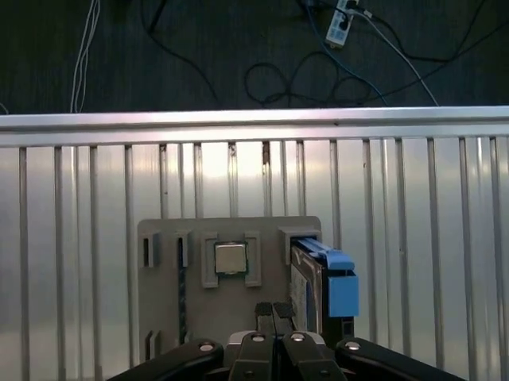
Judging by the photo, is the disk more to the left or more to the right than the grey tray at (x=222, y=314)?

right

How must the processor chip at (x=231, y=259) translate in the camera frame (left/right, up/down, forward/back) to arrive where the grey tray at (x=222, y=314) is? [cm]

1.1 centimetres to the left, 6.5 centimetres down, 0.9 centimetres forward

From what you can see, is the processor chip too wide to fit between fingers opened to 5.1 centimetres?

no

